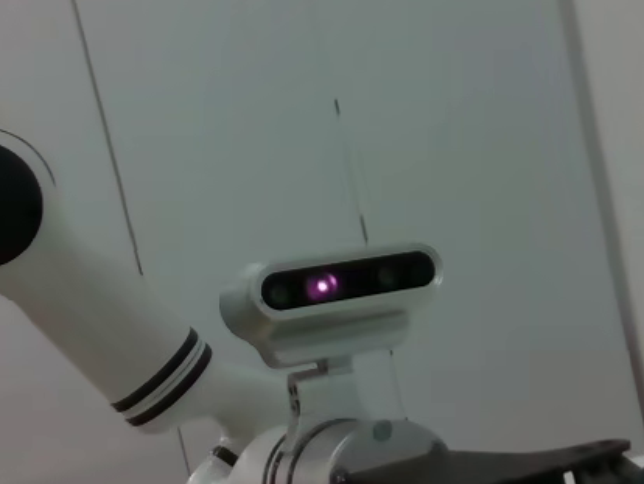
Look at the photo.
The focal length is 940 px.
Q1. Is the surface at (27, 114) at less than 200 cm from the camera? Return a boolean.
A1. true

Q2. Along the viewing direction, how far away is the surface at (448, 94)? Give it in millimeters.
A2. about 1398 mm

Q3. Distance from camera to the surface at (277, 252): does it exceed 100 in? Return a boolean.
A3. false

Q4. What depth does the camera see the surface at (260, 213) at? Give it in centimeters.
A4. about 146 cm

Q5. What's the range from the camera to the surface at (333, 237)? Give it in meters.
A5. about 1.45 m

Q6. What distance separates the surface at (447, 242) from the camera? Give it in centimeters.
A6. about 143 cm

